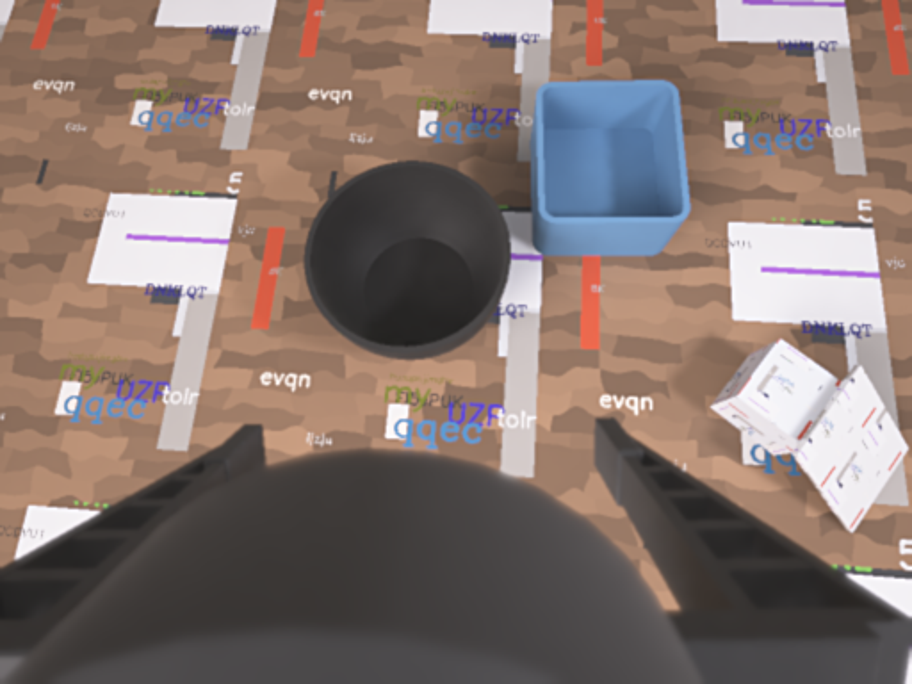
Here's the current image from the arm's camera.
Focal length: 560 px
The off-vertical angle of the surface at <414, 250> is 90°.
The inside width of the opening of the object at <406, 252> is 15 cm.
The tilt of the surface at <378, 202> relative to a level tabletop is 76°.
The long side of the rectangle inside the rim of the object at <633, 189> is 13 cm.
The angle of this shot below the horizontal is 74°.
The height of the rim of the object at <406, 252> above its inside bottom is 8 cm.
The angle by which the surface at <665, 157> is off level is 90°.
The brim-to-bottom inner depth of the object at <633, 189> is 6 cm.
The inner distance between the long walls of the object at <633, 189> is 11 cm.
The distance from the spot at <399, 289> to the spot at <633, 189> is 24 cm.
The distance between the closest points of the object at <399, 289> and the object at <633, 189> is 3 cm.
